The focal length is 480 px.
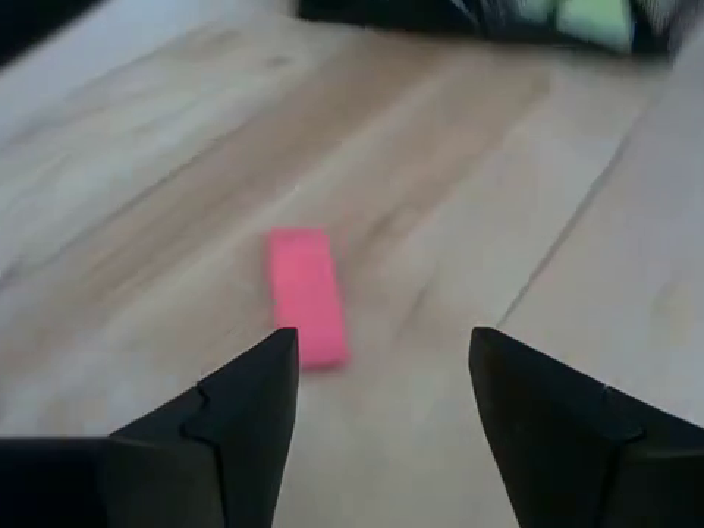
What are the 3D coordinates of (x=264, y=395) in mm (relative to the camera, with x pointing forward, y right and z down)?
(75, -14, 21)

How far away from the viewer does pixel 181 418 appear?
64mm

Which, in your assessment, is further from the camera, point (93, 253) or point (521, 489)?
point (93, 253)

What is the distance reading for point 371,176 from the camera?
0.20 m

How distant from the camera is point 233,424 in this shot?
0.207 ft

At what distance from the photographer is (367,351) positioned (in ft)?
0.51

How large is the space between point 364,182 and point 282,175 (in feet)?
0.11

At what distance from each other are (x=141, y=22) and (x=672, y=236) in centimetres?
25.9

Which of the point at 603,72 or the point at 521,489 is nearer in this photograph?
the point at 521,489

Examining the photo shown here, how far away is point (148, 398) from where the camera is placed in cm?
13.4

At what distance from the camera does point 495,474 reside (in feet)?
0.48

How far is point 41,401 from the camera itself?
12.7 centimetres

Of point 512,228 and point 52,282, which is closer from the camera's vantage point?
point 52,282

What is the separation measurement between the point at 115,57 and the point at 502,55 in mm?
195

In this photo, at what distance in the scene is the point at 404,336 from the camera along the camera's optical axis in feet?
0.53

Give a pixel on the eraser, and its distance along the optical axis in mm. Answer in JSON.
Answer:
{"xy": [310, 295], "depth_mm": 159}

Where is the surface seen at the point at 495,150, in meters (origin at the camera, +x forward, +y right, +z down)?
(0.221, 0.066, -0.053)

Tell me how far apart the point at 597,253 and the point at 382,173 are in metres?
0.10
